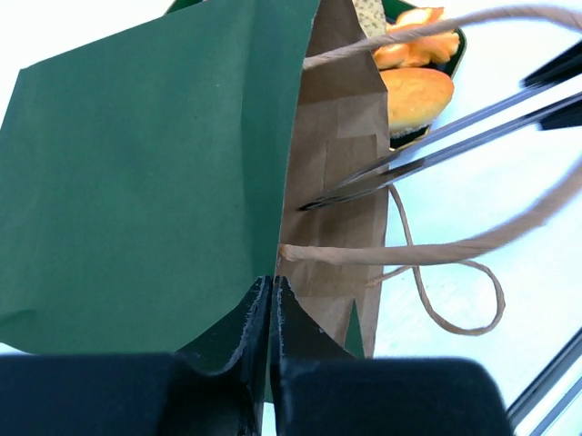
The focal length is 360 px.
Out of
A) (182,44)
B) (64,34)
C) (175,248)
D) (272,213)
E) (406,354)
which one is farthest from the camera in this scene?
(64,34)

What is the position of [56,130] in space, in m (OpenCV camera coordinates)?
(-0.163, -0.061, 0.237)

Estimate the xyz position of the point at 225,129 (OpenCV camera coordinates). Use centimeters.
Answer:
(-3.4, -4.4, 17.2)

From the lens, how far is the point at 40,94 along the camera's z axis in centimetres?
25.0

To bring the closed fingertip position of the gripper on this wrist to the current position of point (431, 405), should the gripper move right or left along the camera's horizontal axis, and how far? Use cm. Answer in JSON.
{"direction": "right", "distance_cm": 2.0}

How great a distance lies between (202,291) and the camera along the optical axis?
0.166 meters

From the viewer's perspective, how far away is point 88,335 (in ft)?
0.643

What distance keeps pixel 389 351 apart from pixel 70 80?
335 mm

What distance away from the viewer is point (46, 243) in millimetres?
225

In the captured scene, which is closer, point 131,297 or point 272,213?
point 272,213

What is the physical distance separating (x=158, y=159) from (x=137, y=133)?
0.088 ft

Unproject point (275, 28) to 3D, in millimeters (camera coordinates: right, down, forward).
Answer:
(-9, -88, 160)

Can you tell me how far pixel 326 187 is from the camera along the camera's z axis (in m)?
0.261

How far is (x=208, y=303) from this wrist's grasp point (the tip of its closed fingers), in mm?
39

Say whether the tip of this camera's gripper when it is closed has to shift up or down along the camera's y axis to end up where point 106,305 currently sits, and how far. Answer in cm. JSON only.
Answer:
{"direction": "down", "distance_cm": 2.3}

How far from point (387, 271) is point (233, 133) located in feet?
0.759

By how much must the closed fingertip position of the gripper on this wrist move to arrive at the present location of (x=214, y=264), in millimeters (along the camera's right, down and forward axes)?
(-30, -4, 15)

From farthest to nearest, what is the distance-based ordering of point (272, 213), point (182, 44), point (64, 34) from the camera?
point (64, 34), point (182, 44), point (272, 213)

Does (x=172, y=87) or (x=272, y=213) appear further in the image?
(x=172, y=87)

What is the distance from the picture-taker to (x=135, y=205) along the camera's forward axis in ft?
0.647

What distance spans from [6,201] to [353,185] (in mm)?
241

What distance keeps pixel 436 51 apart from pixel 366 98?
187 mm

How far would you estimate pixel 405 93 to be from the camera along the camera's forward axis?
1.085ft

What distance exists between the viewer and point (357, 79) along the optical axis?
0.230 meters

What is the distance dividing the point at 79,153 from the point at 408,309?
298 millimetres

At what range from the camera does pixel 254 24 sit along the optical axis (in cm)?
17.4

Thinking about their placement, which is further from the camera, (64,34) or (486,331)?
(64,34)
